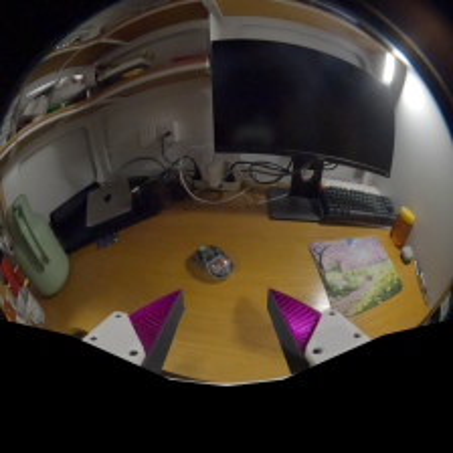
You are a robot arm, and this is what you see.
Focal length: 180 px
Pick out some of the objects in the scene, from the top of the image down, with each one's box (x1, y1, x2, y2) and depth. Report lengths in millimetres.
white wall socket: [154, 121, 180, 142]; 598 mm
white wall socket: [140, 127, 154, 146]; 609 mm
white power strip: [194, 160, 241, 192]; 573 mm
black keyboard: [322, 186, 396, 226]; 452 mm
floral mouse pad: [309, 237, 402, 318]; 315 mm
computer mouse: [190, 245, 235, 281]; 352 mm

